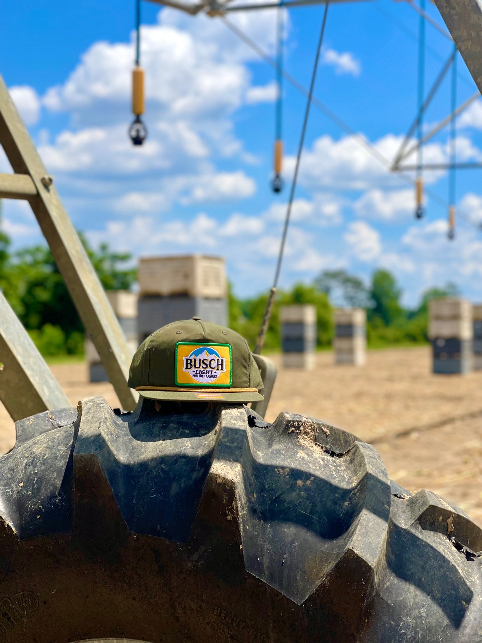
### Give me the depth of the tan rope on hat brim at <193, 389>.
147cm

### how far away is the hat crown from the camera in this shot
147cm

### how long the hat brim at <201, 396> is?
17cm

